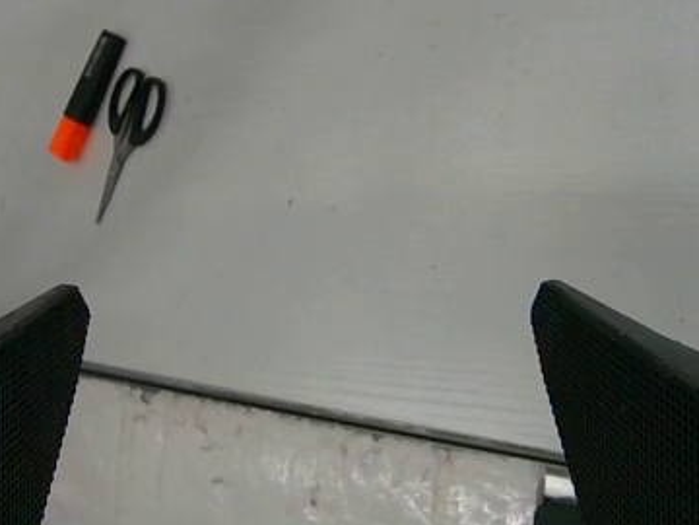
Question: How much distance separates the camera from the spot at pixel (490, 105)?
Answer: Roughly 15.1 in.

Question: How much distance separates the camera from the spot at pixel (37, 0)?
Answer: Roughly 25.2 in.

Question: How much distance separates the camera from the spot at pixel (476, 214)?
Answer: Roughly 15.1 in.

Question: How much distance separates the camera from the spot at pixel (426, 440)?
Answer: Roughly 15.4 in.

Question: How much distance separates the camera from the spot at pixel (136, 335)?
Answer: Roughly 20.5 in.

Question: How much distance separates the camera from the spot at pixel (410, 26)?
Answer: Roughly 16.4 in.

